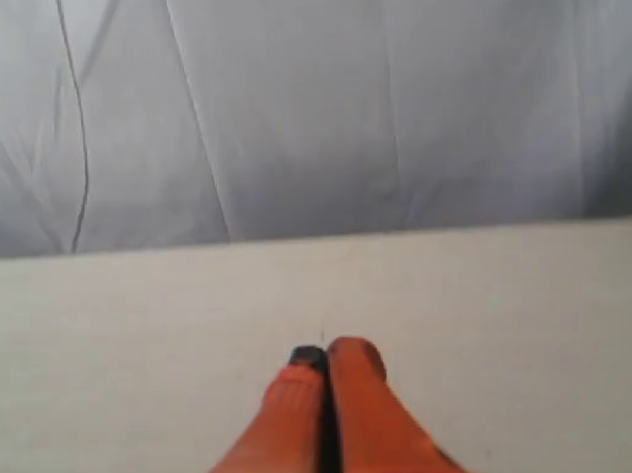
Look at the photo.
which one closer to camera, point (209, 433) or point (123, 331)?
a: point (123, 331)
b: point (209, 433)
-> b
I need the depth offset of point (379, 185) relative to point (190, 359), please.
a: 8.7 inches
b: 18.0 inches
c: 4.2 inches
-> a
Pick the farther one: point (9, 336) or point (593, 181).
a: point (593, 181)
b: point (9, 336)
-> a
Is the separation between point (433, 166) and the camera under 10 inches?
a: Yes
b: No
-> b
